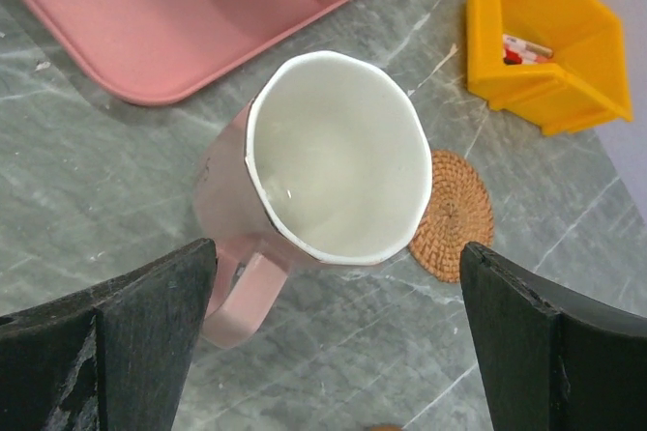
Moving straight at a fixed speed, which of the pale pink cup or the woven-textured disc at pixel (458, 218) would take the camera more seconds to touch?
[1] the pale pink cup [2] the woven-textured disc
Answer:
2
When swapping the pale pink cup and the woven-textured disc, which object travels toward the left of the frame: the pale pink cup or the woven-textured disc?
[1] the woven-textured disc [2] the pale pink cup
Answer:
1
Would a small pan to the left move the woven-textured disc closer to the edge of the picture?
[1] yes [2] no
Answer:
1
